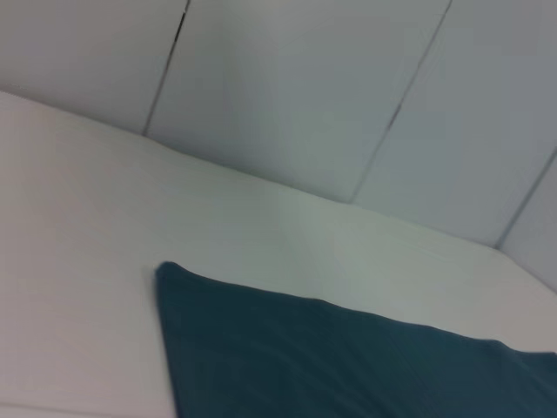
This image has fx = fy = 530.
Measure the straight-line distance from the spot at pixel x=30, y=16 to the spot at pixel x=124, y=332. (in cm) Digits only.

54.8

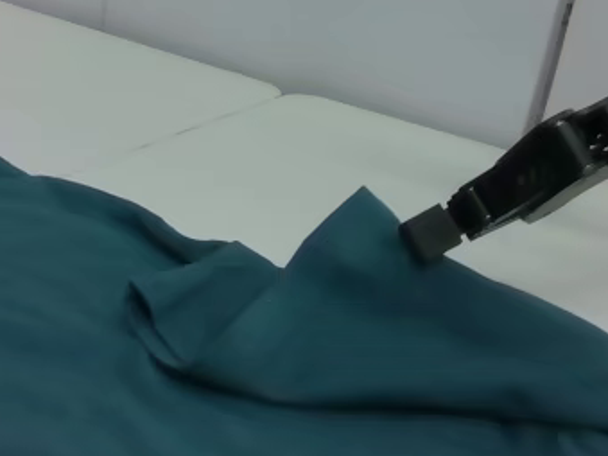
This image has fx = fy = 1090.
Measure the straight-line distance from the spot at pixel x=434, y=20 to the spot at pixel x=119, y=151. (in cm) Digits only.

28.7

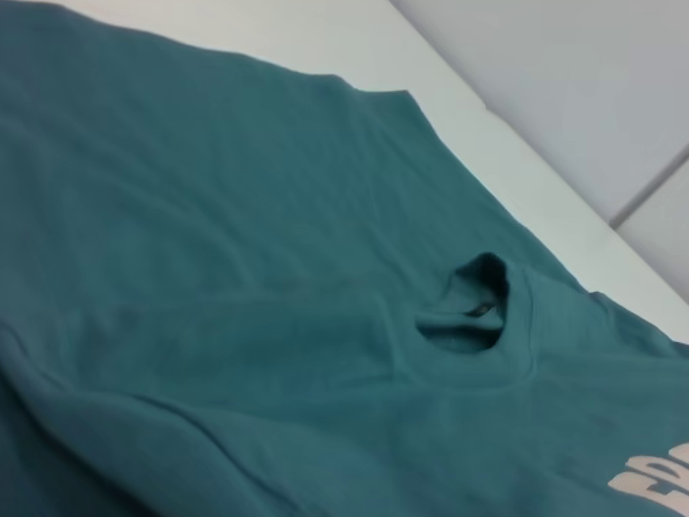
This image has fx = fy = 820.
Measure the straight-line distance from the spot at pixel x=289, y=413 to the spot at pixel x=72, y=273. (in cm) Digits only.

9.8

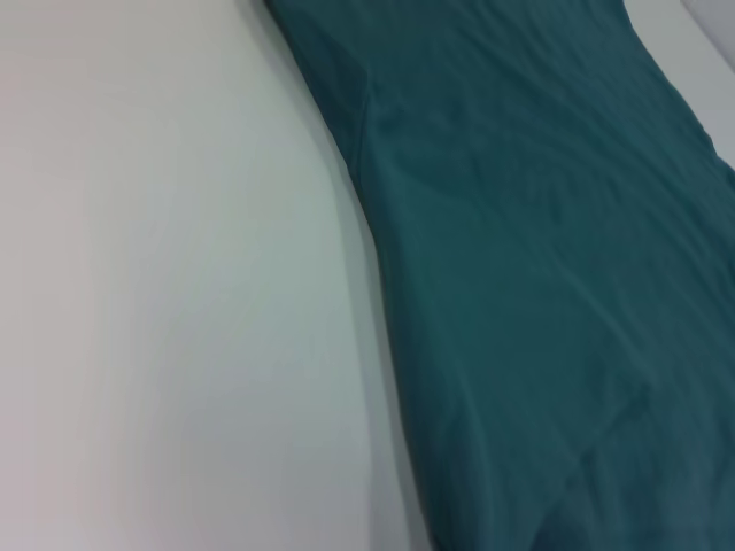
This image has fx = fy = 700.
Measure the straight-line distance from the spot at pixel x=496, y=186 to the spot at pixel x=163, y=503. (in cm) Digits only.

25.9

